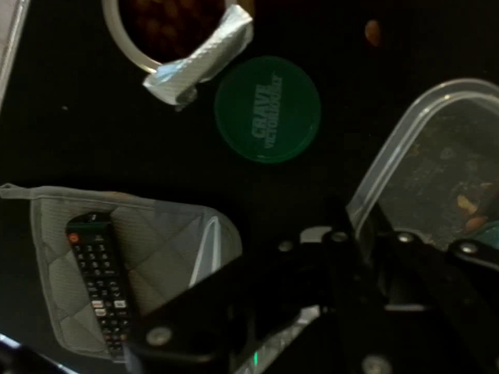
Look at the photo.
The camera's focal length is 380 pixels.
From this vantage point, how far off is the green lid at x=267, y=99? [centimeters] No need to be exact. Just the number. 31
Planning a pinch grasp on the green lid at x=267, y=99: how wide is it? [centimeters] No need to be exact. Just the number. 9
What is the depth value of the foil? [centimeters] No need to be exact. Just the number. 23
